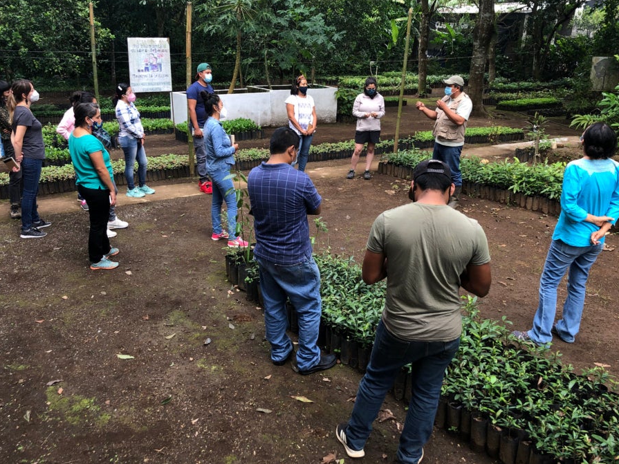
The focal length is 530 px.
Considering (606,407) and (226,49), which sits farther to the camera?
(226,49)

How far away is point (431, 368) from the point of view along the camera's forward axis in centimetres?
280

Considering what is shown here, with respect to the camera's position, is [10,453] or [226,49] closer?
[10,453]

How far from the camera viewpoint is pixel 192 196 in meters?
8.46

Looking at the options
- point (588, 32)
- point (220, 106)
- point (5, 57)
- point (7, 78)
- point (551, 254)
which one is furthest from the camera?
point (588, 32)

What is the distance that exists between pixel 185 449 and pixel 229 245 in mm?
2971

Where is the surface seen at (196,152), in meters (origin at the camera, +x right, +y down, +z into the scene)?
(-1.87, -1.32, 8.69)

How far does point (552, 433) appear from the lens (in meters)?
3.07

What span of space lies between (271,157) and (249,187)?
27cm

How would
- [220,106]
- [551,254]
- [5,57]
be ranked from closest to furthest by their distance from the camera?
[551,254] < [220,106] < [5,57]

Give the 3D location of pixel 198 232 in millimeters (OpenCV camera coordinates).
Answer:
(-1462, 0, 6908)

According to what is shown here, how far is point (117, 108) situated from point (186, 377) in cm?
470

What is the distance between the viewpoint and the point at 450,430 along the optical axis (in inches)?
136

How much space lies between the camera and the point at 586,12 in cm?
3328

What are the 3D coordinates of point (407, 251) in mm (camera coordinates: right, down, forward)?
(485, 97, 2634)

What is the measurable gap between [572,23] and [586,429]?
140ft

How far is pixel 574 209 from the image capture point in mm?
4095

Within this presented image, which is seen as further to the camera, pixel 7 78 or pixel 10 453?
pixel 7 78

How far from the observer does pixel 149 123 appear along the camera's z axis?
46.0 feet

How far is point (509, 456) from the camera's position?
3.18 m

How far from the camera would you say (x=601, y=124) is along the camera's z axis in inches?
160

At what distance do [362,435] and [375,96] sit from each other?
685cm

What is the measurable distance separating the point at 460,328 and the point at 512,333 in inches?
76.0
